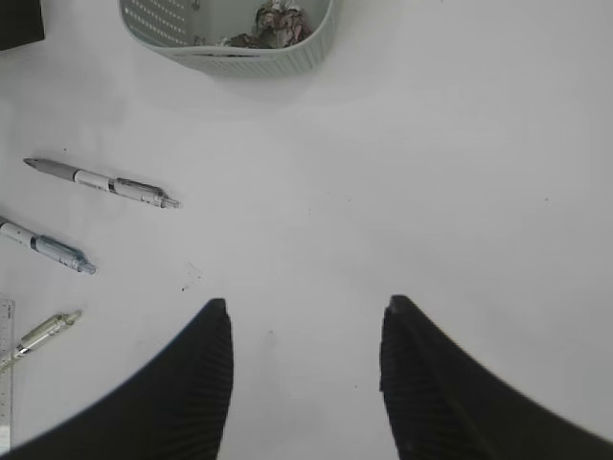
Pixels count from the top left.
What's the as-the-crow-flies distance from the point at (109, 108) to the point at (410, 241)?
[A] 9.0 centimetres [B] 19.6 centimetres [C] 13.3 centimetres [D] 29.0 centimetres
D
The point at (272, 65) is how far from the camera?
[A] 73.3 centimetres [B] 34.3 centimetres [C] 16.0 centimetres
B
Is the point at (521, 134) or the point at (218, 338) the nearer one?
[A] the point at (521, 134) [B] the point at (218, 338)
B
